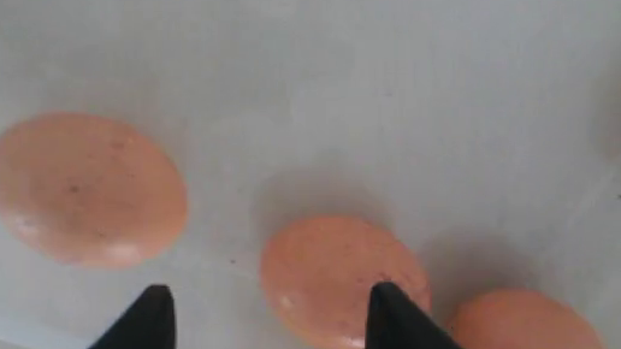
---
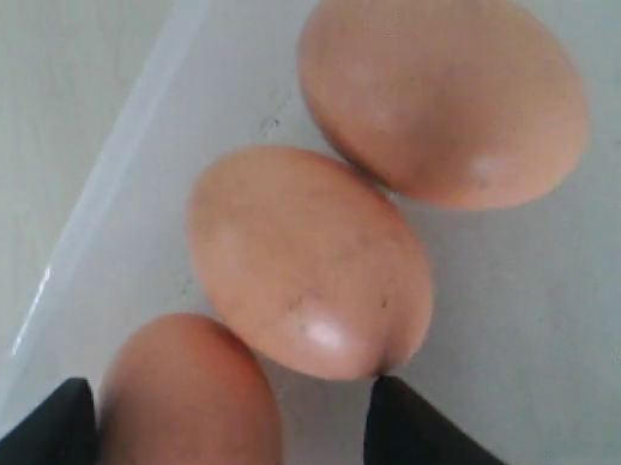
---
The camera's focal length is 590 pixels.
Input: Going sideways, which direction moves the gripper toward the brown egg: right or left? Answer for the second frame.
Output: Right
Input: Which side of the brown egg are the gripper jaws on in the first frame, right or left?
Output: Right
